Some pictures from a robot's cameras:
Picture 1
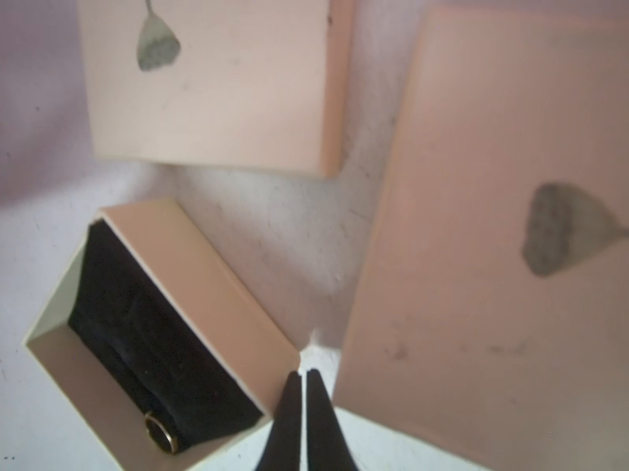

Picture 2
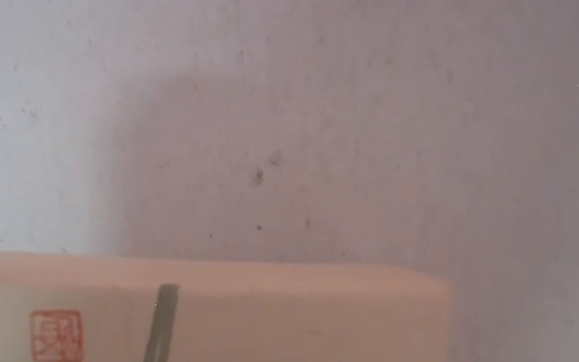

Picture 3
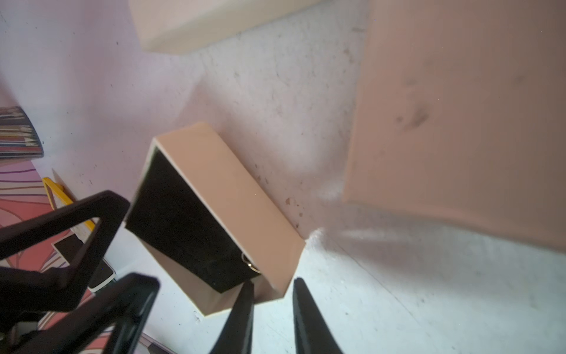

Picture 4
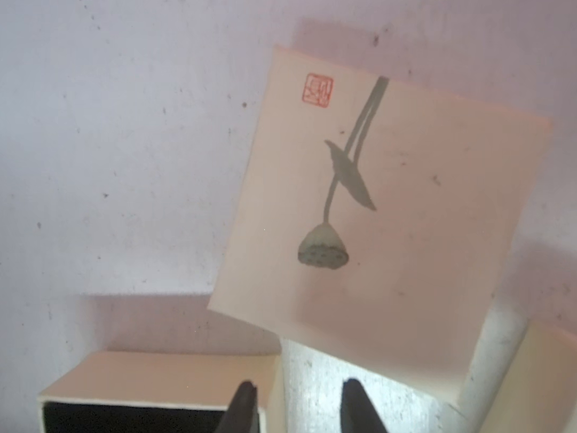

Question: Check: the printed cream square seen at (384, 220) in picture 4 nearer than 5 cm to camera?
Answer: no

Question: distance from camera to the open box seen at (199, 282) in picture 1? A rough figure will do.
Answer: It's 10 cm away.

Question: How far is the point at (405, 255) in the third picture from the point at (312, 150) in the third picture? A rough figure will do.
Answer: Approximately 6 cm.

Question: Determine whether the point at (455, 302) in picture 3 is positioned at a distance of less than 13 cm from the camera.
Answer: yes

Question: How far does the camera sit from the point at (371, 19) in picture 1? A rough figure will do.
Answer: Approximately 8 cm.

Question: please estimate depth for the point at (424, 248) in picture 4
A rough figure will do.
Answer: Roughly 11 cm from the viewpoint.

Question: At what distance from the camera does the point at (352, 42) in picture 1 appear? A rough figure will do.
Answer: I'd say 9 cm.

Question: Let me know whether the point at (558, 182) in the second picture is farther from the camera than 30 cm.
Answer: no

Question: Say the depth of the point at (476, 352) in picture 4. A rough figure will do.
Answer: It's 13 cm away.

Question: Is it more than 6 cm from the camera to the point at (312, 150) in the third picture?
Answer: yes

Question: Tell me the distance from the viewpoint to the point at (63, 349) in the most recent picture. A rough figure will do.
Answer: Around 17 cm.

